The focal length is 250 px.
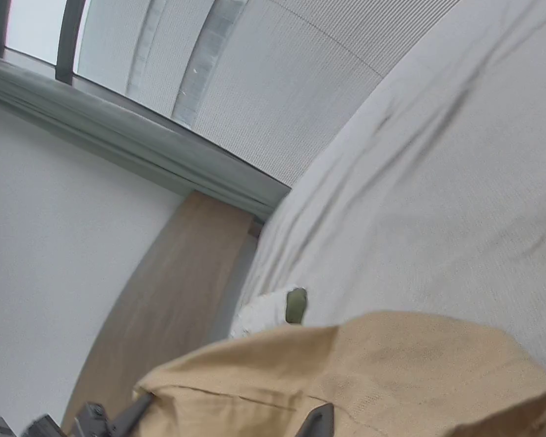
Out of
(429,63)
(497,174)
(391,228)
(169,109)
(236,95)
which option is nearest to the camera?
(497,174)

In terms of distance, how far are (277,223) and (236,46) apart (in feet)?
2.726

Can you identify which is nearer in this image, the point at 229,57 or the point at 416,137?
the point at 416,137

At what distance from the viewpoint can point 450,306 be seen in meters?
0.175

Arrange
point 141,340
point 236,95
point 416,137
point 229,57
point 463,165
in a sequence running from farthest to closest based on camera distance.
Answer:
point 236,95
point 229,57
point 141,340
point 416,137
point 463,165

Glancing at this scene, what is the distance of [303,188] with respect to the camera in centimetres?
105.6

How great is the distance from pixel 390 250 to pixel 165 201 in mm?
1409

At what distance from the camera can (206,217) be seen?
1.402 metres

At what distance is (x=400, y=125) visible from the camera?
47.6 centimetres

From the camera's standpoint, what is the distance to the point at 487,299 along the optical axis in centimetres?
14.4

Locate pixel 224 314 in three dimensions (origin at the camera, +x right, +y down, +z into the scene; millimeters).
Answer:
(-237, 429, 1137)

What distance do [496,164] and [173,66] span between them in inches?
57.26

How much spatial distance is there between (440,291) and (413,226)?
4.14 inches

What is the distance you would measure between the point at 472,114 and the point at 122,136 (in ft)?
4.991

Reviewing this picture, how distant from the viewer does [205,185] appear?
56.13 inches

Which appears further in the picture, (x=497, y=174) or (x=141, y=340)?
(x=141, y=340)

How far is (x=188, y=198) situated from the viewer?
1.455 m

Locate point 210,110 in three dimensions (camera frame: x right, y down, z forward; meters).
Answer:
(-0.331, -0.558, 1.328)

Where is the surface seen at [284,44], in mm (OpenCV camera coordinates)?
(18, -760, 1048)

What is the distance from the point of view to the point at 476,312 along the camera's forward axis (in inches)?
5.82

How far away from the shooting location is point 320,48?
101.5 cm

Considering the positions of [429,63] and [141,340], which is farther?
[141,340]

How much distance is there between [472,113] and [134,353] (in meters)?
1.153
